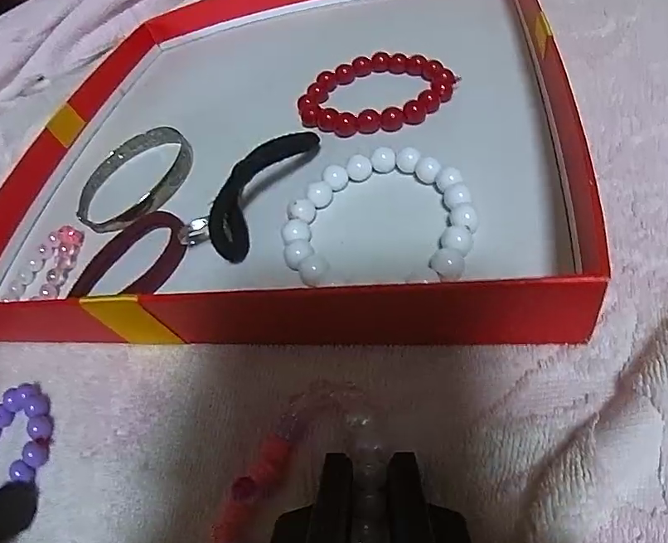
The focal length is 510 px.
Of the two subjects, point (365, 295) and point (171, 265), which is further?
point (171, 265)

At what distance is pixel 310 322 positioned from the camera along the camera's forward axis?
13.7 centimetres

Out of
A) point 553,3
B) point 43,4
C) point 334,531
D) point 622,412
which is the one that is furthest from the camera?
point 43,4

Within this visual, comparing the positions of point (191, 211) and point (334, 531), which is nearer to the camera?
point (334, 531)

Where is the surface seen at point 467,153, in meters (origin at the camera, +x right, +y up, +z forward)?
(0.048, 0.044, 0.180)

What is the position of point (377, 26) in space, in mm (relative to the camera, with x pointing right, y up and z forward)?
(23, 140, 266)

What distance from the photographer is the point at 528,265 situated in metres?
0.144

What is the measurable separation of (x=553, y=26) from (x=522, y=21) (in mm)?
25

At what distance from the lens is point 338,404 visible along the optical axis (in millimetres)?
134

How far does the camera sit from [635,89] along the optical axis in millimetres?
198

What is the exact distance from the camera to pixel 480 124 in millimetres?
189

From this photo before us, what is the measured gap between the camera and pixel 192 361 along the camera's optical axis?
0.158m

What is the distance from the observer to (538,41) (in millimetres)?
195

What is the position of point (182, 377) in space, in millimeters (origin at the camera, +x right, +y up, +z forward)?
(-49, -33, 155)

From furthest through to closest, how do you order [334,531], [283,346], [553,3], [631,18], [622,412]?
[553,3]
[631,18]
[283,346]
[622,412]
[334,531]

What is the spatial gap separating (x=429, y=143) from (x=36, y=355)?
7.10 inches

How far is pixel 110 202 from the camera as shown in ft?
0.740

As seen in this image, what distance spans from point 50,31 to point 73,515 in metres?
0.580

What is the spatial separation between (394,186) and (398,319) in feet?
0.212

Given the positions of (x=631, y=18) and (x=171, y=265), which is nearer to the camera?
(x=171, y=265)

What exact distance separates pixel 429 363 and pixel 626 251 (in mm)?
76

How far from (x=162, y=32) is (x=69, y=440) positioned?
0.310m

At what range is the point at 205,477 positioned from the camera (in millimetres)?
131
